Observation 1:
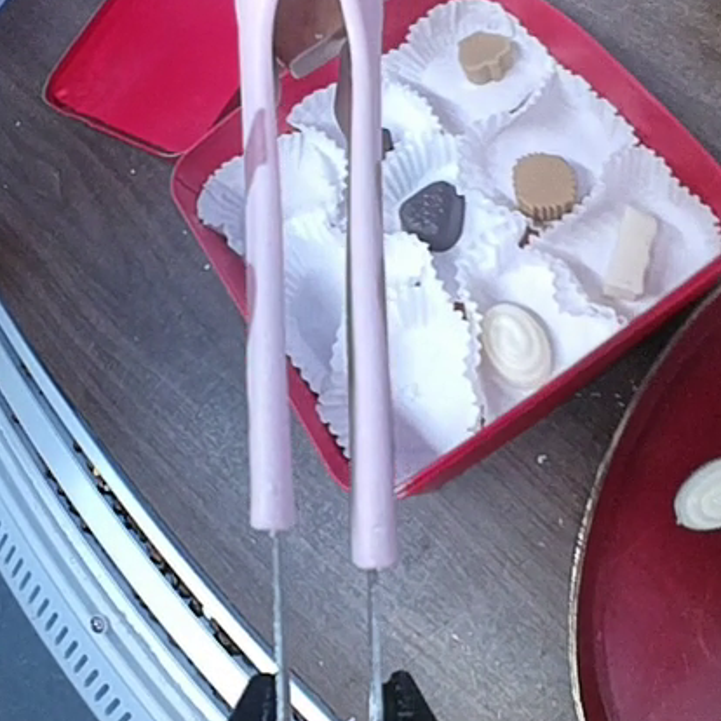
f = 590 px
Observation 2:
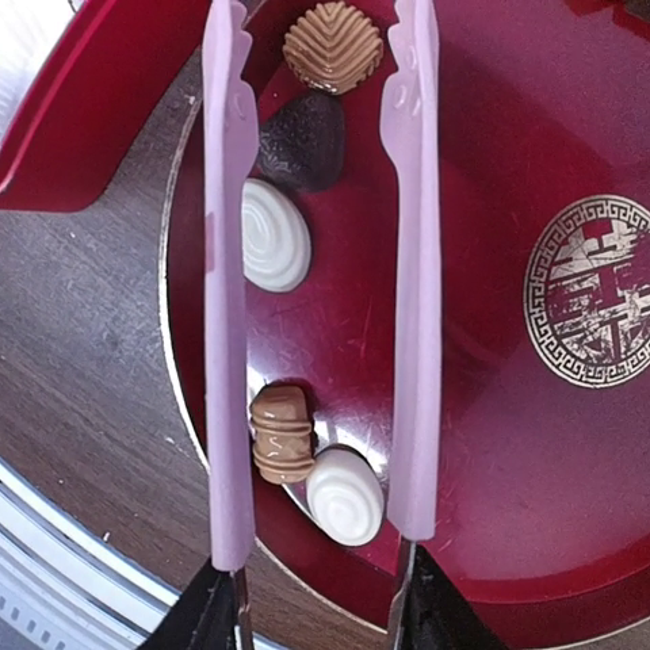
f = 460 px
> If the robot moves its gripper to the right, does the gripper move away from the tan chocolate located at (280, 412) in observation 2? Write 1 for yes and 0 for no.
1
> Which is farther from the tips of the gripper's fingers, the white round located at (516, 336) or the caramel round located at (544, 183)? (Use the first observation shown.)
caramel round
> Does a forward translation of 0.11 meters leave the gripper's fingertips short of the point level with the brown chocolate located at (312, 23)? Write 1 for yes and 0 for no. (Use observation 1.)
0
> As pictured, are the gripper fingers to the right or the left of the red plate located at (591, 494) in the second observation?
left
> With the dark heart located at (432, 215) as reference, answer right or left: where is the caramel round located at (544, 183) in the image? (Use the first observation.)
right
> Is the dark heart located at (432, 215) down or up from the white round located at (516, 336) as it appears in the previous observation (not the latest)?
up
